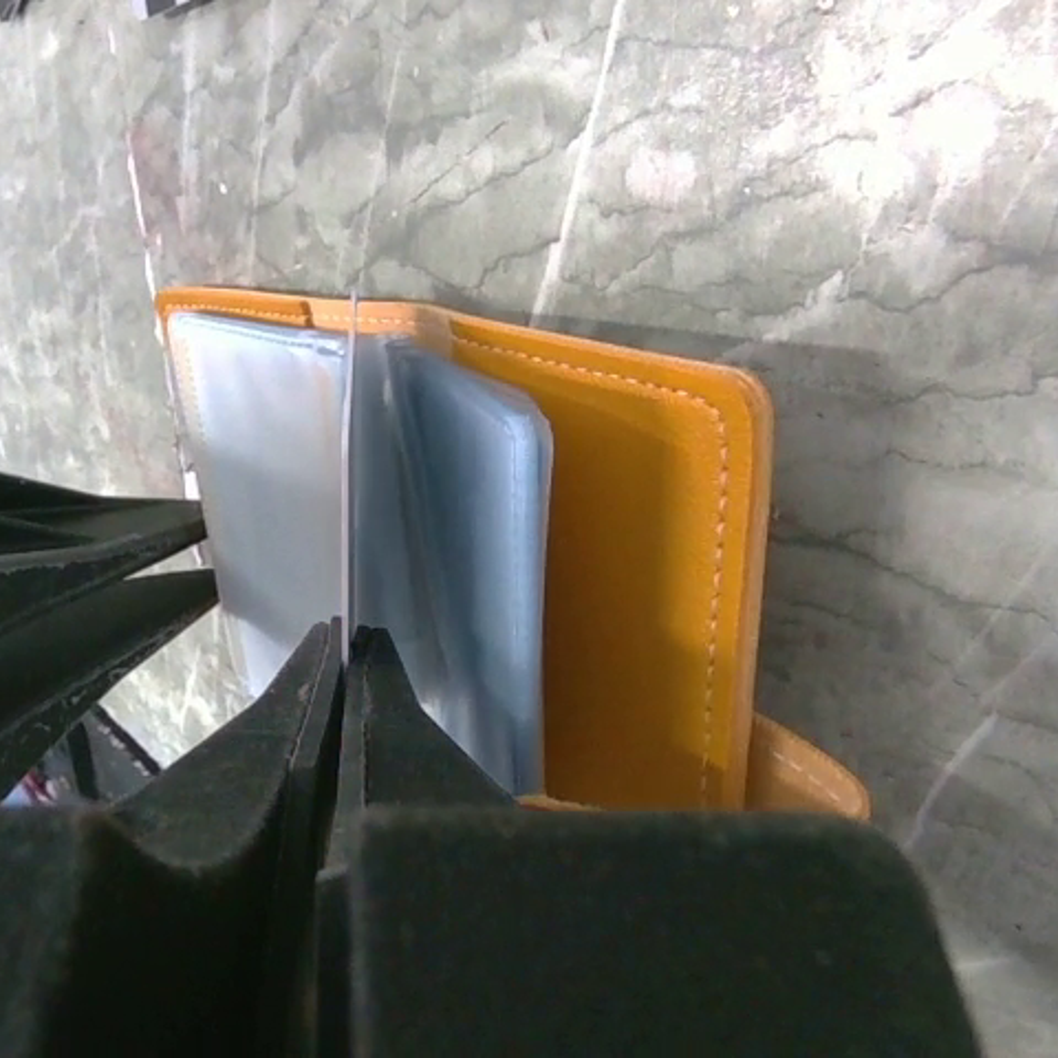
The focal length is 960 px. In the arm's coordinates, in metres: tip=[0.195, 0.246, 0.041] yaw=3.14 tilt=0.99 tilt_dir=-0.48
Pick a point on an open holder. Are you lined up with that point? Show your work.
Open holder: at (638, 574)
Going straight down, the gripper lands at: (428, 612)
Error right in the picture ≈ 0.035 m
Error up in the picture ≈ 0.021 m
Picture right, in the arm's axes = (cos(yaw), sin(yaw)) = (cos(3.14), sin(3.14)) = (-1.000, 0.002)
Picture up, in the arm's axes = (-sin(yaw), cos(yaw)) = (-0.002, -1.000)
Move = error right × picture right + error up × picture up = 0.035 × (-1.000, 0.002) + 0.021 × (-0.002, -1.000) = (-0.035, -0.021) m
Goal = tip + move = (0.195, 0.246) + (-0.035, -0.021) = (0.160, 0.225) m
Length of the move = √((-0.035)² + (-0.021)²) = 0.041 m
Lined up (within 0.02 m)? 0.041 ≥ 0.02, so no
